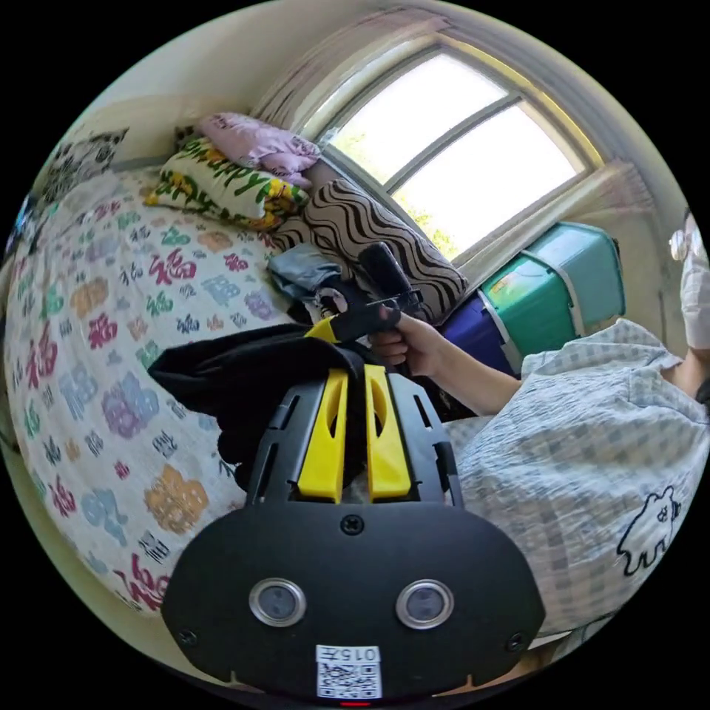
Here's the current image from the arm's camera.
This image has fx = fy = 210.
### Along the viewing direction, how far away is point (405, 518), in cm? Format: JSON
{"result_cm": 4.7}

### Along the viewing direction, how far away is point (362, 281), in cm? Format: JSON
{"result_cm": 92.5}

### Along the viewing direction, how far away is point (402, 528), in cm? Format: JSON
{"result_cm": 4.4}

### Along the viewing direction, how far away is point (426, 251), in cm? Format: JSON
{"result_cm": 81.2}

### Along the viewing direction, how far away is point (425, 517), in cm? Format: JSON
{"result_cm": 4.6}

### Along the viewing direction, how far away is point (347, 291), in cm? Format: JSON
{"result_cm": 79.8}

